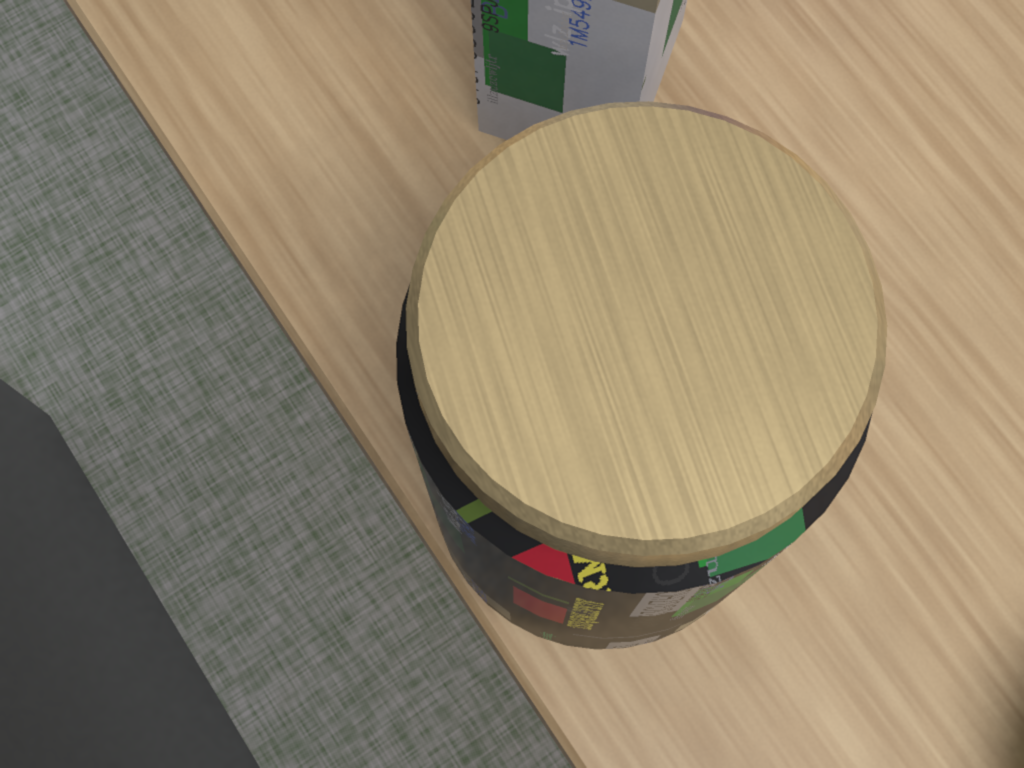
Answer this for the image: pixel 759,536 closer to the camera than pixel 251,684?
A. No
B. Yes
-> B. Yes
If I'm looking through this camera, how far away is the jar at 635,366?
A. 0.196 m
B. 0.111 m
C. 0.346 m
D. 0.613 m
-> A. 0.196 m
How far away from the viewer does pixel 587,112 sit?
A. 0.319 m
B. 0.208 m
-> B. 0.208 m
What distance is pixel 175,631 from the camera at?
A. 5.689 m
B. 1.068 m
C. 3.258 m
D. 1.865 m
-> B. 1.068 m
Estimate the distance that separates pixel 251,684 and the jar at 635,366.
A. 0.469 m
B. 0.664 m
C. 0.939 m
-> C. 0.939 m
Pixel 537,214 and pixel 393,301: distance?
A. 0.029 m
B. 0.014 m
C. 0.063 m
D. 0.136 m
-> D. 0.136 m
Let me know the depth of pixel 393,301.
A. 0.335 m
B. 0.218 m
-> A. 0.335 m
